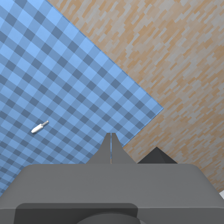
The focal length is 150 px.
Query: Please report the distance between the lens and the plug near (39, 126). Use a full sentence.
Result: Relative to the camera, the plug near (39, 126) sits at a depth of 29.4cm.
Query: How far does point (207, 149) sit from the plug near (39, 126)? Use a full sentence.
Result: The straight-line distance between the plug near (39, 126) and point (207, 149) is 166.9cm.
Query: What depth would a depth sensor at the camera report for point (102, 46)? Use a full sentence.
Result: The distance from the camera to point (102, 46) is 110.4cm.
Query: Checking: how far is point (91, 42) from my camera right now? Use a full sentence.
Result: In this image, the depth of point (91, 42) is roughly 24.8cm.
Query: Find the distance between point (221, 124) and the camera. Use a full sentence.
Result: From the lens, point (221, 124) is about 138.7cm away.
